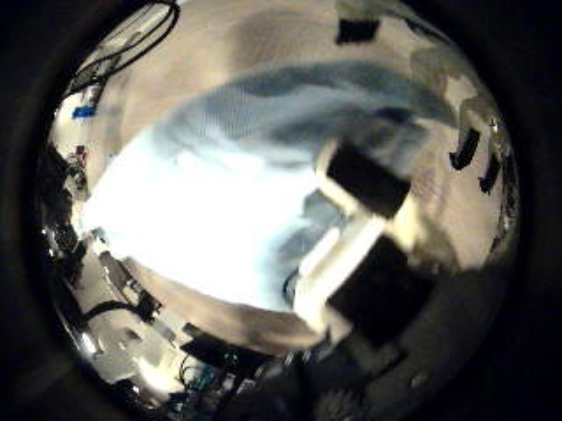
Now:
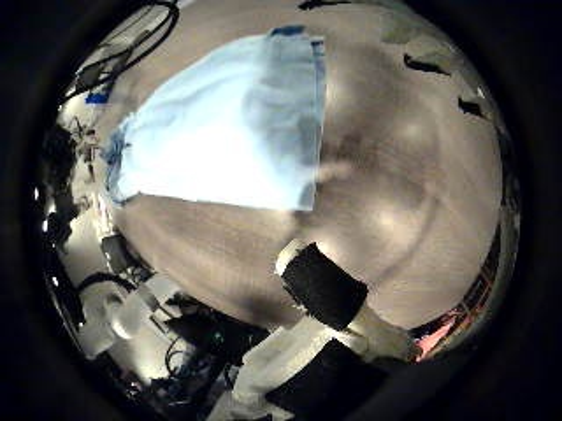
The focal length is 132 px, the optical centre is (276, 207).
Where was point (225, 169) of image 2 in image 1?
[259, 281]
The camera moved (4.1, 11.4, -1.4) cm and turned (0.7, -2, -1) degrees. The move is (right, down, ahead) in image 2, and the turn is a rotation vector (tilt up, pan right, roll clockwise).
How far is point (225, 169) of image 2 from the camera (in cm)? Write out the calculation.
Same point in image 1: (259, 281)
Lens distortion: too large to triangulate
Depth by eye ≈ 13.3 cm
